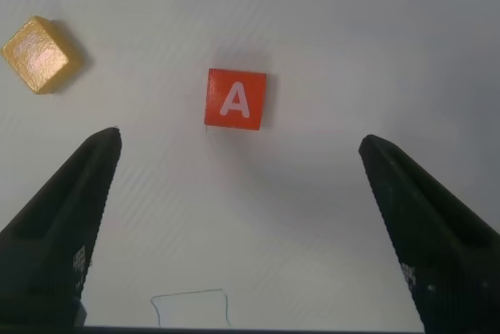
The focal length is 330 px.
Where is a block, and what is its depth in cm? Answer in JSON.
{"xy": [235, 99], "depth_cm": 17.0}
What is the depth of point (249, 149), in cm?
19.1
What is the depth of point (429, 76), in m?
0.176
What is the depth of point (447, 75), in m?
0.175
